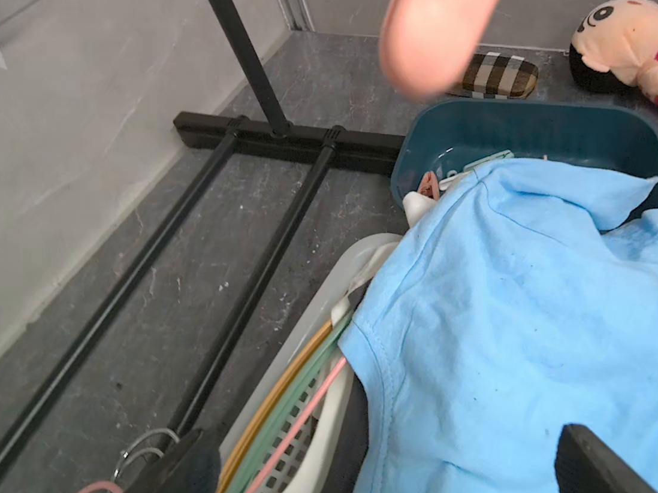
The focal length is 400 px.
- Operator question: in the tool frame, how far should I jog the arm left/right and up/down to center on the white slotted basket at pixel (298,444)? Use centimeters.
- Go 5.4 centimeters left and 13.4 centimeters down.
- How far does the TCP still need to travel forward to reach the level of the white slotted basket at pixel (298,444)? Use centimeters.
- Close to 10.1 centimeters.
